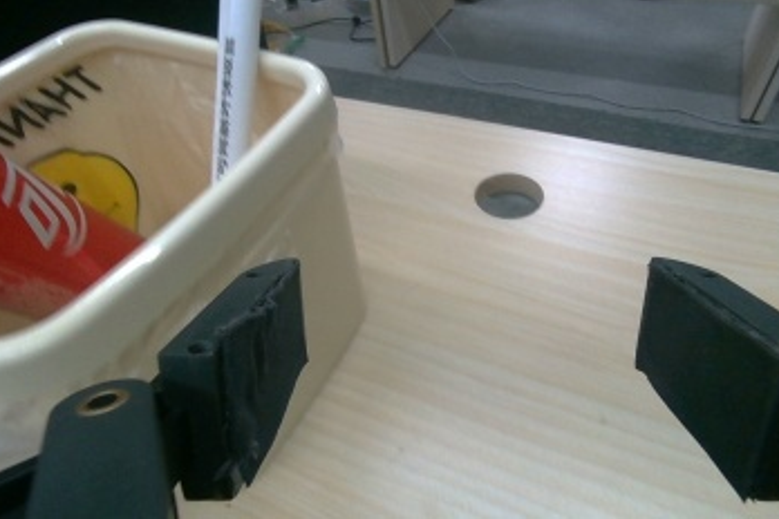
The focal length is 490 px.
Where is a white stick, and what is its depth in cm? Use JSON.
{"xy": [233, 10], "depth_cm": 17.9}
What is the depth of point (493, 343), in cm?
27.8
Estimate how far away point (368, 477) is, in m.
0.234
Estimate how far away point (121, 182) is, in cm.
27.8
